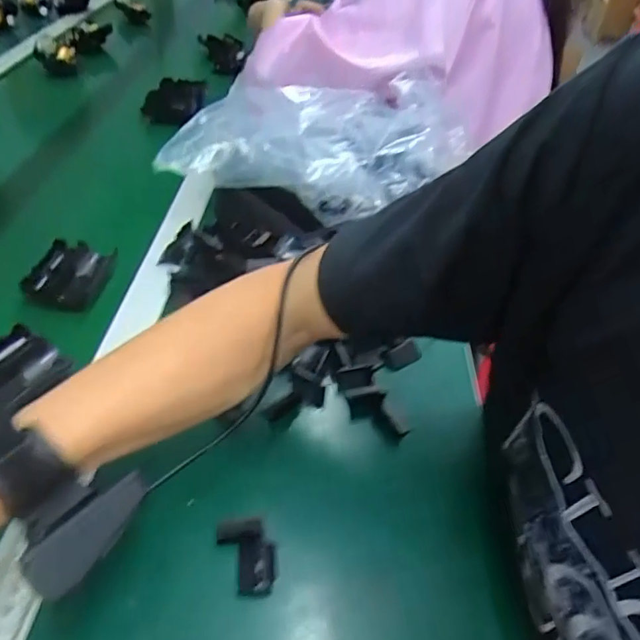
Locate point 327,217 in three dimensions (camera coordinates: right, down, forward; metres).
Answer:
(0.008, -0.111, 0.562)

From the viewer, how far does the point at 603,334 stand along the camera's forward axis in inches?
8.59

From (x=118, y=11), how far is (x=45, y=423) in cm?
128.3

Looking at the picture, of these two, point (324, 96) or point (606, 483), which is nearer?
point (606, 483)

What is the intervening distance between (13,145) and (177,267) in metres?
1.033

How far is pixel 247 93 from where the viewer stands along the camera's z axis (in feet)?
1.932

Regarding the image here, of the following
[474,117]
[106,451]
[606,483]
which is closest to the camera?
[606,483]

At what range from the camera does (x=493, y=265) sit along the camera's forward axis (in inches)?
9.94

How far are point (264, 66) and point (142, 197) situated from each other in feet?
1.673

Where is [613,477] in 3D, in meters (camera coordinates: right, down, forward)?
(0.121, 0.065, 0.213)

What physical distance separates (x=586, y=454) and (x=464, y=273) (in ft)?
0.325

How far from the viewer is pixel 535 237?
9.22 inches

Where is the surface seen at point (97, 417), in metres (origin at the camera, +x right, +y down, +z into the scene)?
(-0.121, 0.053, 0.281)

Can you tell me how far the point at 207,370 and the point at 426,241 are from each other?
148 millimetres

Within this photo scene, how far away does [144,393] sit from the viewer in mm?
294

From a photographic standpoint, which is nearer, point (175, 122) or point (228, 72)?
point (175, 122)

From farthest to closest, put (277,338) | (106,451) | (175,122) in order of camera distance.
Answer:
(175,122)
(277,338)
(106,451)

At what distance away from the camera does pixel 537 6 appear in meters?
0.721

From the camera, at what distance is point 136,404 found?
0.953 feet

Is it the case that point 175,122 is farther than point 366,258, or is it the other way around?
point 175,122

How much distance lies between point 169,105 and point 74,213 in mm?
621

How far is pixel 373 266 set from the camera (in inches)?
11.56

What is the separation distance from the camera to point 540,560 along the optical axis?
26.4 cm
